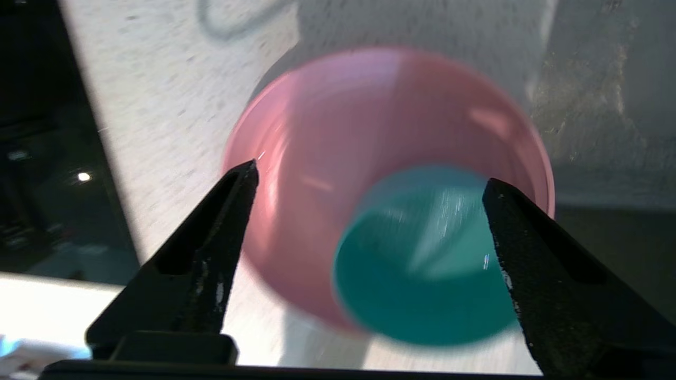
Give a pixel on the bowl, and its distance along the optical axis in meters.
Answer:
(422, 264), 0.229 meters

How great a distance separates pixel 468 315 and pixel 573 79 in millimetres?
146

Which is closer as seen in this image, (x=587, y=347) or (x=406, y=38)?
(x=587, y=347)

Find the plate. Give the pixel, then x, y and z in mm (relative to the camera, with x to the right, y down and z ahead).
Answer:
(317,158), at (-14, -23, 214)

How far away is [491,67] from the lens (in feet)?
0.60

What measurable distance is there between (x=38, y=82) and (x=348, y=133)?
20.3 cm

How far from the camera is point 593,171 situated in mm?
202

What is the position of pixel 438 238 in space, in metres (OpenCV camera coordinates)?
(0.063, 0.027, 0.220)

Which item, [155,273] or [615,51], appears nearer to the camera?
[155,273]

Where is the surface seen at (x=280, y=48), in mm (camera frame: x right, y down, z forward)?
(-33, -82, 190)

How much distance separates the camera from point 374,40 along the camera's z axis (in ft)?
0.60

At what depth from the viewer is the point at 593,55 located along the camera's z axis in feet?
0.57

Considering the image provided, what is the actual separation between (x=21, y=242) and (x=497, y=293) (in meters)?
0.38

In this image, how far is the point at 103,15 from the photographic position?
192mm

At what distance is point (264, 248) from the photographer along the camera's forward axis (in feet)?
0.78

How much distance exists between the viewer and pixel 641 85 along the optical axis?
0.18 m

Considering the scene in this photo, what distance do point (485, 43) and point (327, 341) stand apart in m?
0.26

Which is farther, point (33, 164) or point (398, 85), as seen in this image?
point (33, 164)

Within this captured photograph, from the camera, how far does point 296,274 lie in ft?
0.81
